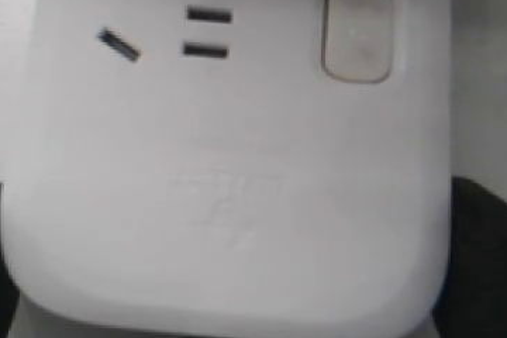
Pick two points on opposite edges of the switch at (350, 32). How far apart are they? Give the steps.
True span ~ 1.1 cm
Endpoints: (324, 32), (393, 32)
Apparent span = 393 - 324 = 69 px
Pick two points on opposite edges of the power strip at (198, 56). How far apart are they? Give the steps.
True span ~ 6.8 cm
Endpoints: (30, 55), (448, 58)
Apparent span = sqrt((448 - 30)**2 + (58 - 55)**2) = 418 px
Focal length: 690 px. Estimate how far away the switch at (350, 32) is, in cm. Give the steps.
Distance from the camera = focal length * true span / apparent span = 690 * 1.1 / 69 = 11.0 cm
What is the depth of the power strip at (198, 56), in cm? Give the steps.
Distance from the camera = focal length * true span / apparent span = 690 * 6.8 / 418 = 11.2 cm
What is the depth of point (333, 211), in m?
0.106
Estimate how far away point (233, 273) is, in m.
0.104
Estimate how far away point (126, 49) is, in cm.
10.9
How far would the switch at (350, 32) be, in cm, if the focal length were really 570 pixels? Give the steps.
Distance from the camera = focal length * true span / apparent span = 570 * 1.1 / 69 = 9.1 cm
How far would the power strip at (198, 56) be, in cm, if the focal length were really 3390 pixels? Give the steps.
Distance from the camera = focal length * true span / apparent span = 3390 * 6.8 / 418 = 55.1 cm
